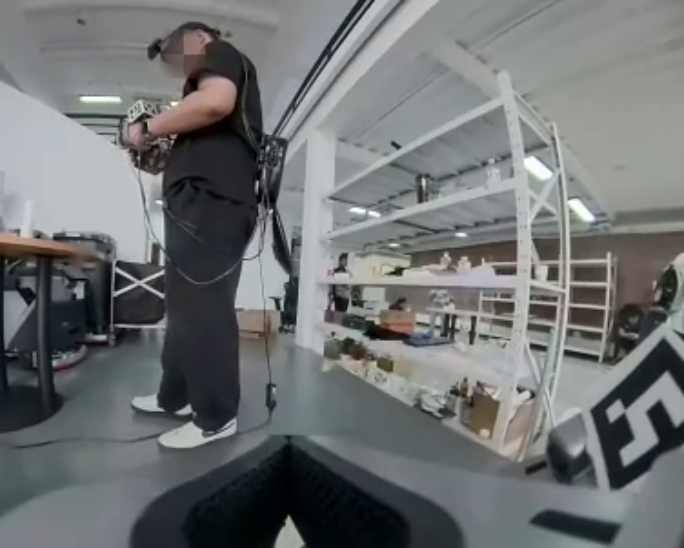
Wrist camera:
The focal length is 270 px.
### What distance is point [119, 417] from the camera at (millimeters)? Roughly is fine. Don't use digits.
Eight hundred forty-seven millimetres

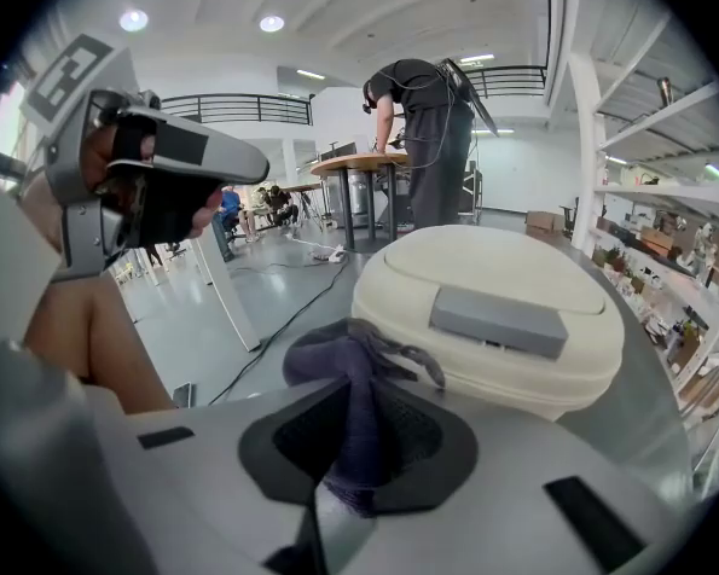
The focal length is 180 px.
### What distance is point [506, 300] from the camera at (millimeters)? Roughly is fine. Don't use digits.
Seventy-eight millimetres

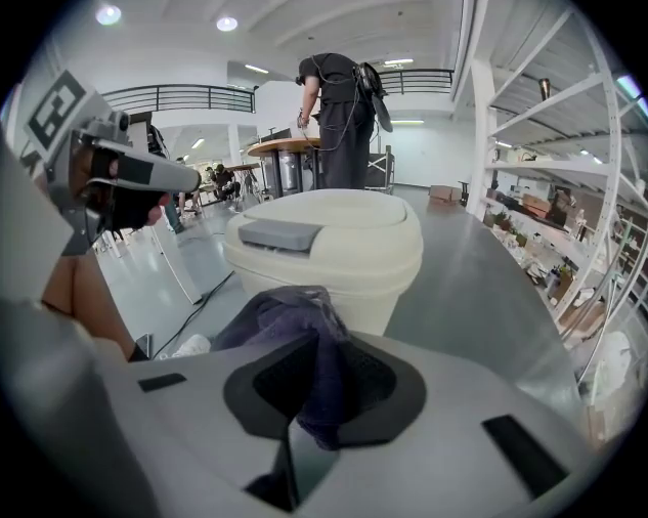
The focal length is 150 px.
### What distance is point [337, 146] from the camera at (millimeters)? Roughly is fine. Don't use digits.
Nine hundred two millimetres

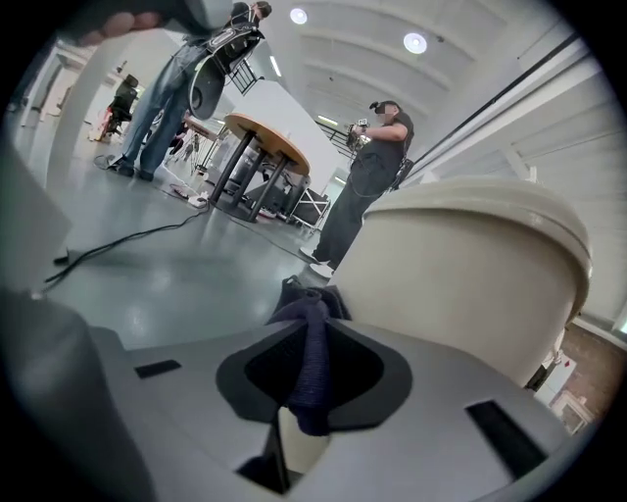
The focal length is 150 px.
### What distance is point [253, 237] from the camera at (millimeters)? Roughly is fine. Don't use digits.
Nine hundred ninety-seven millimetres

